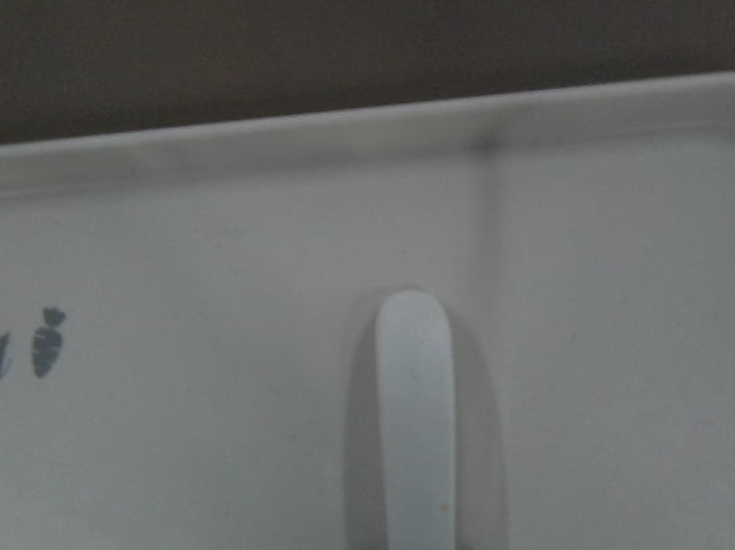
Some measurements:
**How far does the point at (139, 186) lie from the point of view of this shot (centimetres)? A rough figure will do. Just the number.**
14

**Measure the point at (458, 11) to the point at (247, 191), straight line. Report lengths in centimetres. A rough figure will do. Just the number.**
7

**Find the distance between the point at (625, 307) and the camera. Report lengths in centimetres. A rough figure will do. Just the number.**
15

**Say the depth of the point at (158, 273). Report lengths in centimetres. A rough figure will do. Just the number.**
15

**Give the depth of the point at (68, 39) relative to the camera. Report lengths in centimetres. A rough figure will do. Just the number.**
14

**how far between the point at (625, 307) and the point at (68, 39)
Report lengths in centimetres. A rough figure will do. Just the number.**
15

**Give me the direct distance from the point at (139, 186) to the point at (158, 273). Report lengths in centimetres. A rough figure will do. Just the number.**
2

